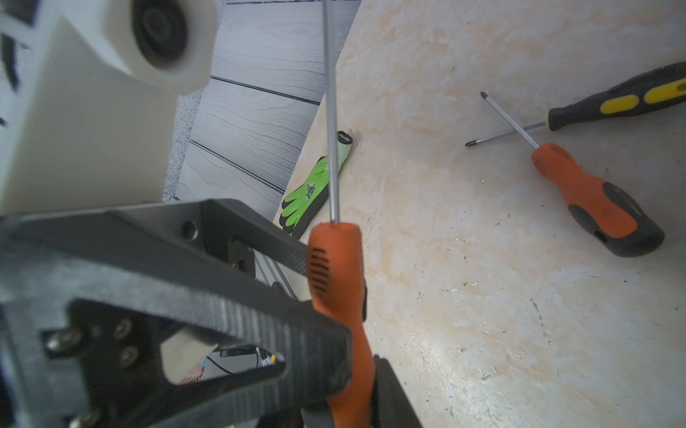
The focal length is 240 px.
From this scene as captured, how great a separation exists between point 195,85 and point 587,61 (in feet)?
1.026

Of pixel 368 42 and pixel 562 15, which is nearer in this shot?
pixel 562 15

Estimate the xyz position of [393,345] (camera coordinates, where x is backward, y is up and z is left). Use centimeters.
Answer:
(-29.7, -13.8, -6.9)

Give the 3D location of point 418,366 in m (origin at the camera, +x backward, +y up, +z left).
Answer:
(-0.270, -0.147, -0.090)

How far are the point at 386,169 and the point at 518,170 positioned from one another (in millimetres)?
167

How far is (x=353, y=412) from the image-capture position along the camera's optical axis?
69 mm

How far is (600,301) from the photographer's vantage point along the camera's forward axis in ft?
0.587

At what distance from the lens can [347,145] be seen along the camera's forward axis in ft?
1.372

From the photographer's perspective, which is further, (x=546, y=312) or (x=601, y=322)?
(x=546, y=312)

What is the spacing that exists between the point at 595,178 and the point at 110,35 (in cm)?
27.5

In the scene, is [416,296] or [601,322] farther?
[416,296]

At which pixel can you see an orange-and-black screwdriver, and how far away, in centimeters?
[593,199], 17.3 centimeters

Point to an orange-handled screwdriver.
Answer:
(336,267)

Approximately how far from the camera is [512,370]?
208 millimetres

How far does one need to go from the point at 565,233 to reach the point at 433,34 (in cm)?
30.3

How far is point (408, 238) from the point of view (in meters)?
0.312

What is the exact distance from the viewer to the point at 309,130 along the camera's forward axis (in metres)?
0.562

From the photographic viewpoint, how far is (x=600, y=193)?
0.172 metres

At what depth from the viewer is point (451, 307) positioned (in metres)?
0.256

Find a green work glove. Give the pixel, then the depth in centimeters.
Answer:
[308,193], 48.1 centimeters
